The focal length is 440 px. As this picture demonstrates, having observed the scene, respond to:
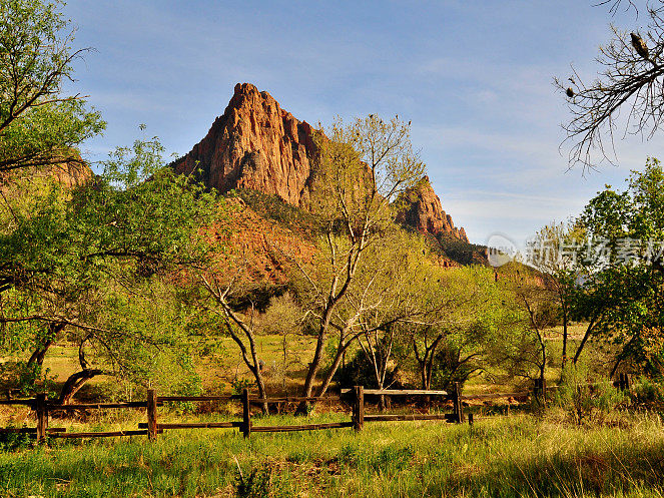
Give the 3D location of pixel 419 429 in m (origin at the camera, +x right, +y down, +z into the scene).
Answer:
(2.19, 4.56, 11.18)

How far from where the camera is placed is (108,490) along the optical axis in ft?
20.1

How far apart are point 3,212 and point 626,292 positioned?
68.4 feet

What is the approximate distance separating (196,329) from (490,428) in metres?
14.3

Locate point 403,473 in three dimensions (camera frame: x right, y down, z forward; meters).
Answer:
(1.05, 3.35, 6.59)

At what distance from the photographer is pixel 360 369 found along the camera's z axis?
28095 millimetres

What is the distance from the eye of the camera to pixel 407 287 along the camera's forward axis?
20353mm

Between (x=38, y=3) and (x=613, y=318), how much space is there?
20.7 m

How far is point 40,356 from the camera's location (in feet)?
50.1

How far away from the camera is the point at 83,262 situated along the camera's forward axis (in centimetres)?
889

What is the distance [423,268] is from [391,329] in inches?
187

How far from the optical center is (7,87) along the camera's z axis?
26.7ft

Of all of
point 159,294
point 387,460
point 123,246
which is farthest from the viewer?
point 159,294

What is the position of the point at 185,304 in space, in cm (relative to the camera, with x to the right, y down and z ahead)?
(-602, 226, 1767)

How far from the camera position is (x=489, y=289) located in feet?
89.6

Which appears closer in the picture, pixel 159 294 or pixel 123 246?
pixel 123 246

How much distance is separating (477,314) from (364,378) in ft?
27.9

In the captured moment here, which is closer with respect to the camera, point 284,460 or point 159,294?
point 284,460

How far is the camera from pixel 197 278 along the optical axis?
1329 centimetres

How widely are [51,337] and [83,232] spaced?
6.73 m

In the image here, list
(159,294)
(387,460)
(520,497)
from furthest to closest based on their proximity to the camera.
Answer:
(159,294), (387,460), (520,497)

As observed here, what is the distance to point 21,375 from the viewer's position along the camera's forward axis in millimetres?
12508

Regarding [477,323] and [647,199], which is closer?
[647,199]
